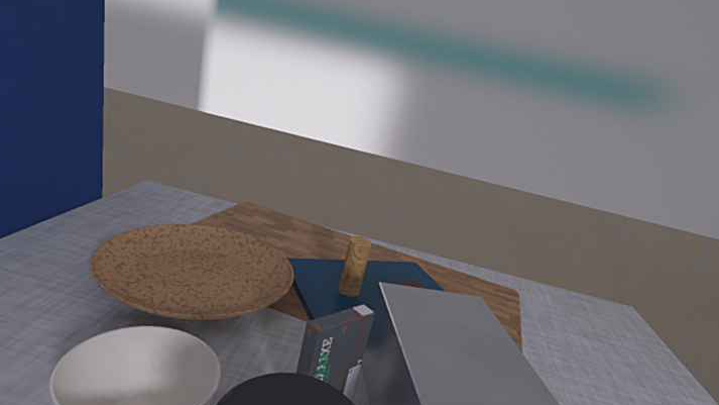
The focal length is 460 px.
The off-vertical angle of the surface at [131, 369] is 37 degrees.
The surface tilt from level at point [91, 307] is 0 degrees.
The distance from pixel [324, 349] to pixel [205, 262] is 0.27 metres.
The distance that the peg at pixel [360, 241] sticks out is 0.07 metres.
